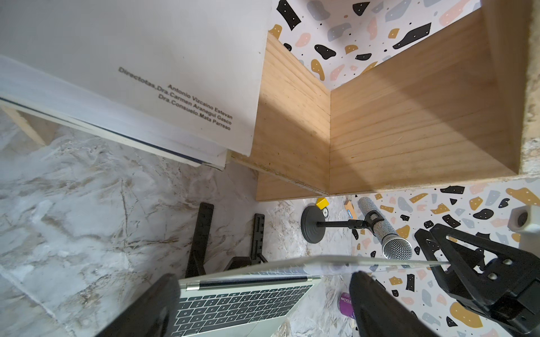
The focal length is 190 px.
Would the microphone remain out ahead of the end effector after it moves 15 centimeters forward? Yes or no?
yes
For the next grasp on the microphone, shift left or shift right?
right
